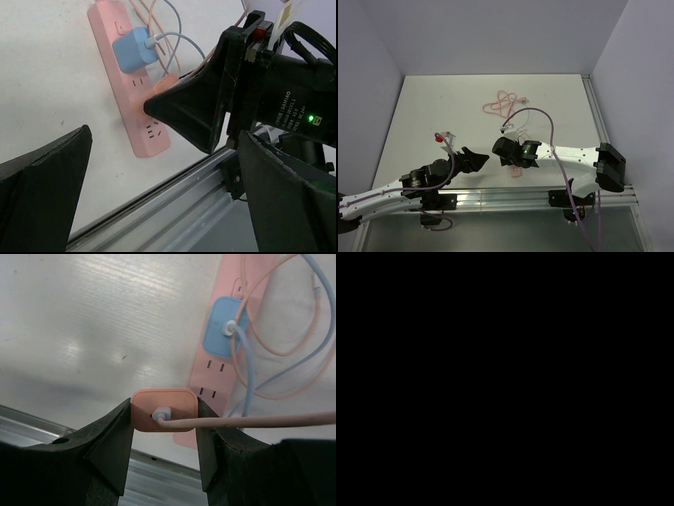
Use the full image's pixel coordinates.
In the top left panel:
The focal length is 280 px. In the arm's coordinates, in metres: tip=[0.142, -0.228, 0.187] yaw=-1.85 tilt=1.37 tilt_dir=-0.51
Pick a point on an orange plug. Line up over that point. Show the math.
Orange plug: pixel (166, 80)
Where the gripper would land: (29, 166)
Offset right in the image ~ 0.070 m
Offset up in the image ~ 0.082 m
Image right, in the arm's axes = (cos(yaw), sin(yaw)) = (cos(-1.85), sin(-1.85)) = (-0.276, -0.961)
Image up, in the arm's axes = (-sin(yaw), cos(yaw)) = (0.961, -0.276)
Move = offset right * image right + offset up * image up = 0.070 * (-0.276, -0.961) + 0.082 * (0.961, -0.276) = (0.059, -0.090) m
New position = tip + move = (0.142, -0.228) + (0.059, -0.090) = (0.201, -0.318) m
Distance to move = sqrt(0.059**2 + (-0.090)**2) = 0.108 m
Lined up before the move (within 0.02 m)? 0.108 >= 0.02, so no
